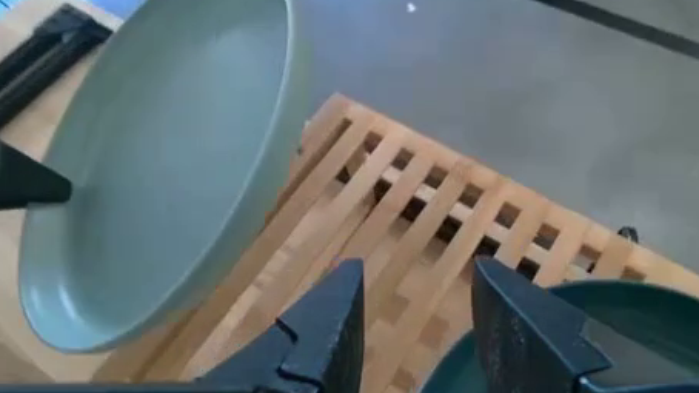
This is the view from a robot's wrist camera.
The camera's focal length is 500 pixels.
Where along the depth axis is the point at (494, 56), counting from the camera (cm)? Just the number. 166
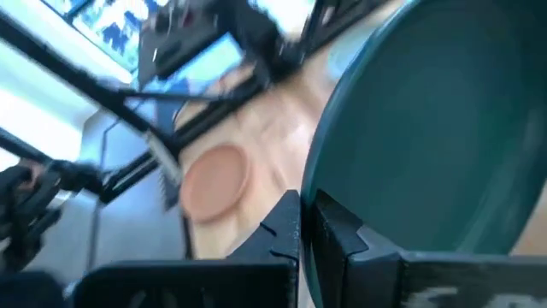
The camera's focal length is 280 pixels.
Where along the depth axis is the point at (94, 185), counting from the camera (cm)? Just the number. 77
